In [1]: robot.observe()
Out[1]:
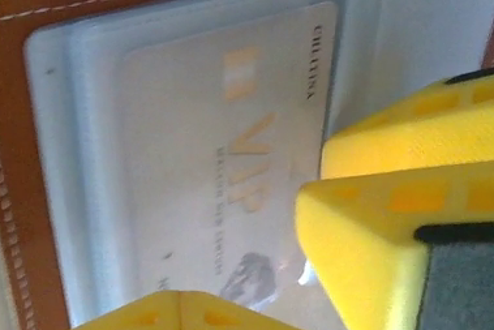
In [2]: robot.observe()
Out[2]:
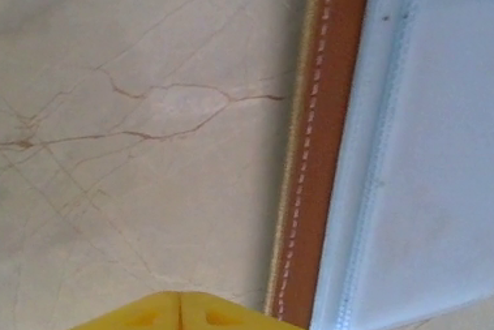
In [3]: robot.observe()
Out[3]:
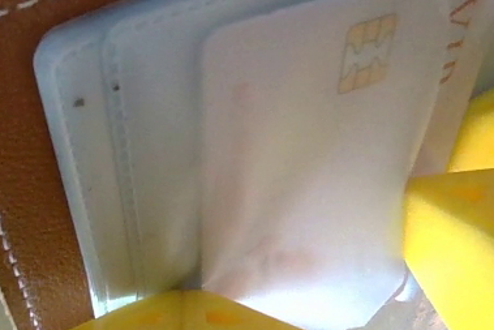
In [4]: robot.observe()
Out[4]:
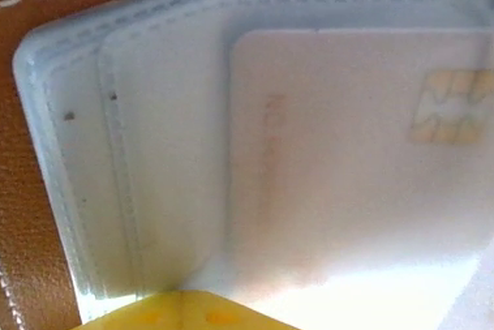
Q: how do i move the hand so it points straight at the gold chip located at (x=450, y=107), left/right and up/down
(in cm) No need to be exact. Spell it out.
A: right: four centimetres, then up: four centimetres
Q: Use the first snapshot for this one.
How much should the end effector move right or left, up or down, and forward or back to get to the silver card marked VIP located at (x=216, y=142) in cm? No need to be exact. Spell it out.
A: right: one centimetre, then up: two centimetres, then forward: four centimetres
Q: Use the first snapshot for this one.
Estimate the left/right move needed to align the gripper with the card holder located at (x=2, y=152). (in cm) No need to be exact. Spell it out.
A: left: three centimetres
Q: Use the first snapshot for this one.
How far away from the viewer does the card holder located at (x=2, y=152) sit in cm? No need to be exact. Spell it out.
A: ten centimetres
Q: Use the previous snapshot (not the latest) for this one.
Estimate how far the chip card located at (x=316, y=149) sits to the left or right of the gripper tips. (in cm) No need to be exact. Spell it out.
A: right: two centimetres
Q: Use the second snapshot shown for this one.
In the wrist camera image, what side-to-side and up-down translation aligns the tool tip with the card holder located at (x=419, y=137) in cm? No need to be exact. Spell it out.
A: right: five centimetres, then up: two centimetres
